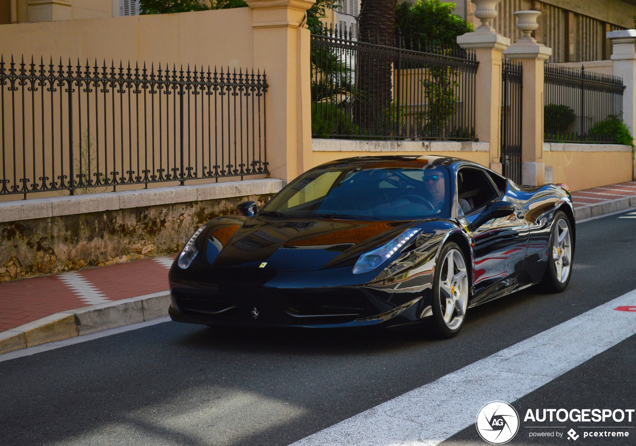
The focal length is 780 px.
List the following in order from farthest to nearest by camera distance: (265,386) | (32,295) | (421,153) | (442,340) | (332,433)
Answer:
(421,153), (32,295), (442,340), (265,386), (332,433)

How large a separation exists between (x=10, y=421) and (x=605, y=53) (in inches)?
1516

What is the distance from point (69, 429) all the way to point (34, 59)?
36.2ft

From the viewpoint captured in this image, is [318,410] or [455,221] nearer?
[318,410]

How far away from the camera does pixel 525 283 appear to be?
673cm

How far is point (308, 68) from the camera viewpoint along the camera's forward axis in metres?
11.4

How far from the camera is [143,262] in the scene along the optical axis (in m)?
9.12

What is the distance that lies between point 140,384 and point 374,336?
1.77 m

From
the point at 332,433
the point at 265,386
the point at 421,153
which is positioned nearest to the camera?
the point at 332,433

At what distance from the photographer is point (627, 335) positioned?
5547 mm

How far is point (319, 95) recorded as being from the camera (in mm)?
12312

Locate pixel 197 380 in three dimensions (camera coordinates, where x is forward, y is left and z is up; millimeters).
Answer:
(4707, 725, -952)

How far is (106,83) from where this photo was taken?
9.09 m

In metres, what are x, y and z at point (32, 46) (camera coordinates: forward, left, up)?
(13.64, 5.00, 3.09)

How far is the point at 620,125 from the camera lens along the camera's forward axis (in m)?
22.4

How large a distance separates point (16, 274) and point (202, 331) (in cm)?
298

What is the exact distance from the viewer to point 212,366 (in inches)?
197

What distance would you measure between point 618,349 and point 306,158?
271 inches

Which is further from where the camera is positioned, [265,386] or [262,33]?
[262,33]

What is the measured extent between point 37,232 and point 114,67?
2.28m

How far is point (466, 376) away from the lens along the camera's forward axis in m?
4.64

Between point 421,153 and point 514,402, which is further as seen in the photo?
point 421,153

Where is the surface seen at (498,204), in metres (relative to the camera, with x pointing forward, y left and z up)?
(6.48, -1.50, 0.15)
